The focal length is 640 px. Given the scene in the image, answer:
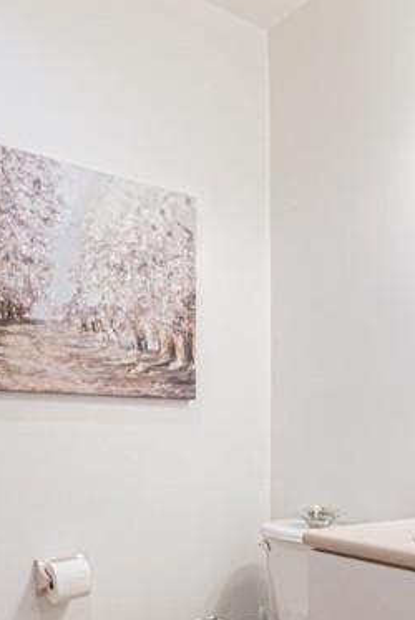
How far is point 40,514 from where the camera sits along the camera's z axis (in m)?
1.88

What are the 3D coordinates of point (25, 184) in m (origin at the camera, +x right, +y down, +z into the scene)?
(-0.53, -0.35, 2.00)

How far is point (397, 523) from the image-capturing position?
1581 millimetres

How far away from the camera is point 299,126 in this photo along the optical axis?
8.09 ft

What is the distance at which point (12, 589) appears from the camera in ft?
5.90

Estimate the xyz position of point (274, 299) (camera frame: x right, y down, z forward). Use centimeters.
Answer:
(26, -3, 248)

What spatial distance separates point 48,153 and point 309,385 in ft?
3.71

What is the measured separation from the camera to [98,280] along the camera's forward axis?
2.08 m

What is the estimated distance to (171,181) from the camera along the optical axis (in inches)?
91.8

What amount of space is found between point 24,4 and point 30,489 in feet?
4.79

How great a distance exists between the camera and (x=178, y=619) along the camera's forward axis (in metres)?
2.07

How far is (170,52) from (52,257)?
0.90m

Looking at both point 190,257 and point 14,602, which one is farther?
point 190,257

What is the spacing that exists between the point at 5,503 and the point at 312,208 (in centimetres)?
142

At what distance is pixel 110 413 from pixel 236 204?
0.94 metres

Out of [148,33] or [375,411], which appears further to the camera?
[148,33]

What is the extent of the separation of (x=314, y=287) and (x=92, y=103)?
94cm

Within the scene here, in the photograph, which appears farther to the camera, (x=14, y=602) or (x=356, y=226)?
(x=356, y=226)

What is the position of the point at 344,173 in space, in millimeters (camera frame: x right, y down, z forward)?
(460, -444, 2234)

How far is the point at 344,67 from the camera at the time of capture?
229 cm

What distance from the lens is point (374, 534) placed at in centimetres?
139
